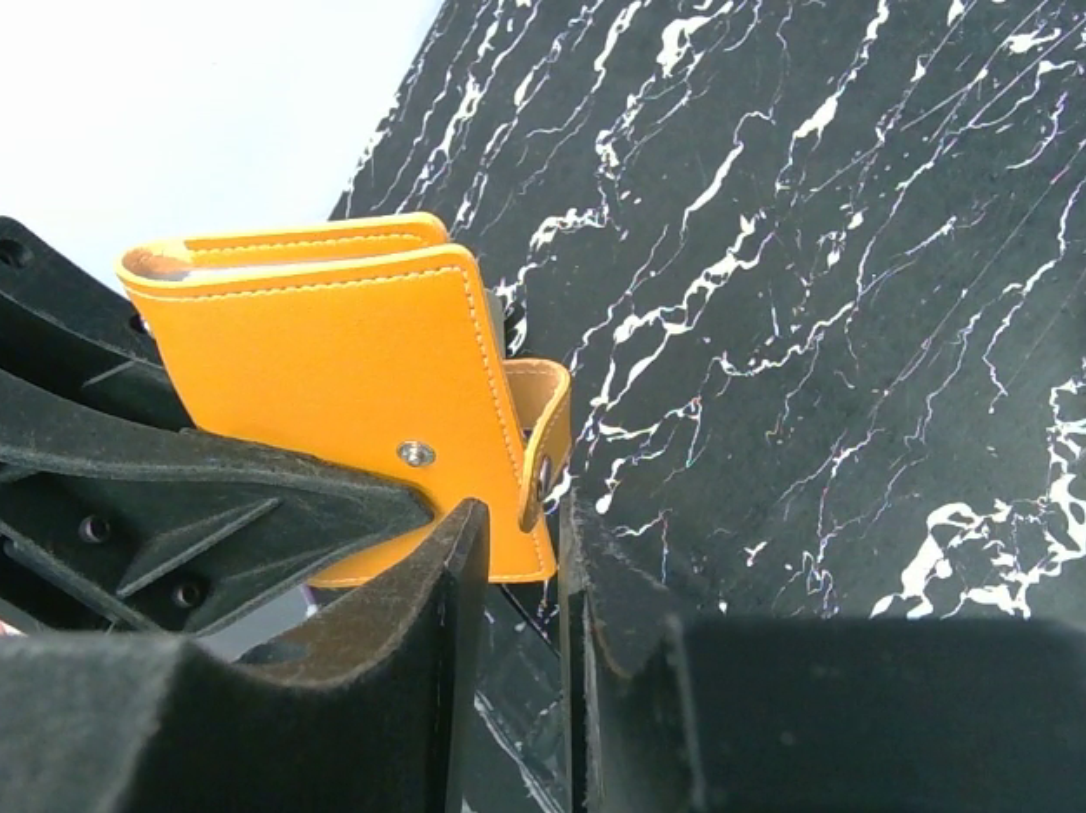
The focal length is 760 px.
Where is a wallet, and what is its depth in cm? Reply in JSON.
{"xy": [320, 325], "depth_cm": 15.0}
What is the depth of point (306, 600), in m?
0.578
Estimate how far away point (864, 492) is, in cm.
37.4
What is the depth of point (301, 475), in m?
0.174
